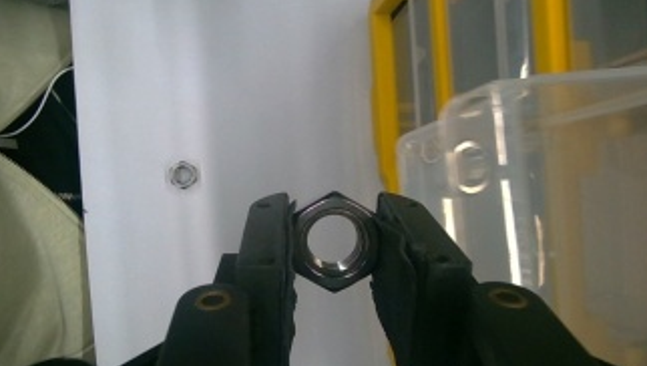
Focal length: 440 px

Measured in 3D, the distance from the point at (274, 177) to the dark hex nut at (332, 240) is 3.0 inches.
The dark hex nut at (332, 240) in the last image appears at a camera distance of 15.3 inches.
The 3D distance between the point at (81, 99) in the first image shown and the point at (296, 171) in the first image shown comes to 7.4 inches.
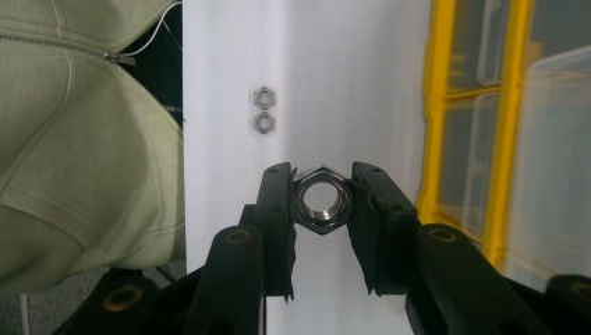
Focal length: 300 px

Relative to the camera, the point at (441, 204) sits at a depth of 12.3 inches.
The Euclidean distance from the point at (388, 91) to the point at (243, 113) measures 6.2 inches.
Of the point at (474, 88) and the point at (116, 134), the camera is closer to the point at (474, 88).
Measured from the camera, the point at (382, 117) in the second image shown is 13.0 inches away.
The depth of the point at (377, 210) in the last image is 3.1 inches.
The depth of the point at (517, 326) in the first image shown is 2.6 inches.
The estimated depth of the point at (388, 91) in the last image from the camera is 12.8 inches.
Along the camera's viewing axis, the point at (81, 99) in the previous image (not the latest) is 13.7 inches out.
